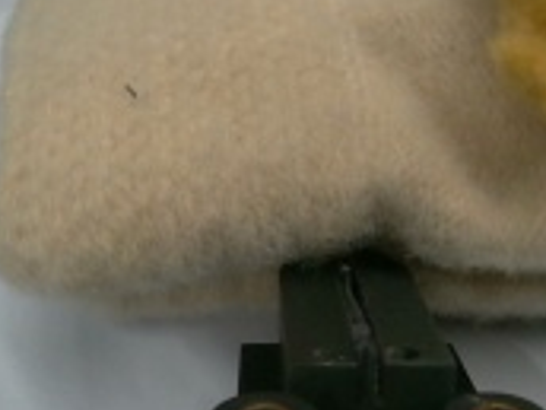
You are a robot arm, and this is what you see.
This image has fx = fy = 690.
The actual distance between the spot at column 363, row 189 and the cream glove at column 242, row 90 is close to 1.0 inches.
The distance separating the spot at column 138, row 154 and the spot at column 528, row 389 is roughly 2.6 inches.
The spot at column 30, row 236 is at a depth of 3.5 inches.
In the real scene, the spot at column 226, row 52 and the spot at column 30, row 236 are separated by 1.4 inches, point to point.
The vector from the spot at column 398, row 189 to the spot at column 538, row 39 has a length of 1.0 inches.
